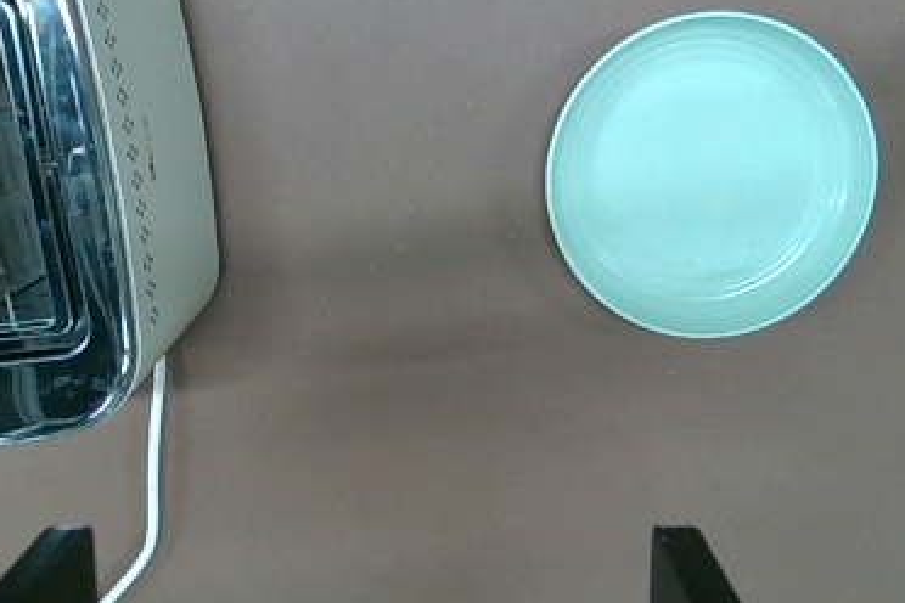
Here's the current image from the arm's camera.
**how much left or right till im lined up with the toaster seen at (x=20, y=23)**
Close to 6.5 inches left.

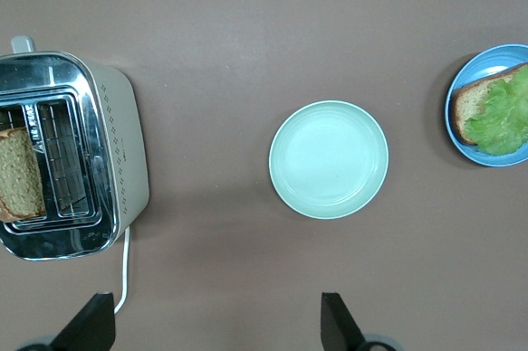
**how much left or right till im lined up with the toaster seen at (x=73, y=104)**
Close to 7.2 inches left.

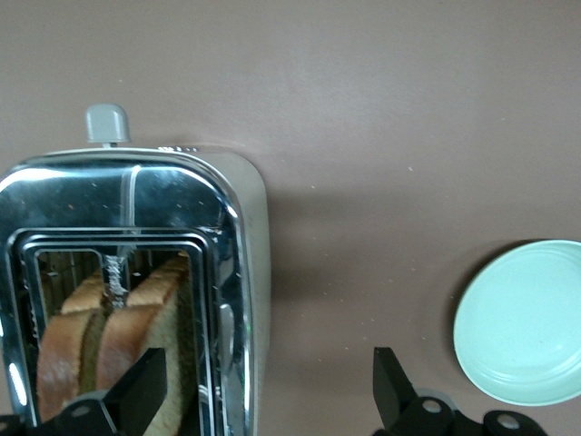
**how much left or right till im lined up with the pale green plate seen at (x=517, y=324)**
Close to 10.6 inches right.

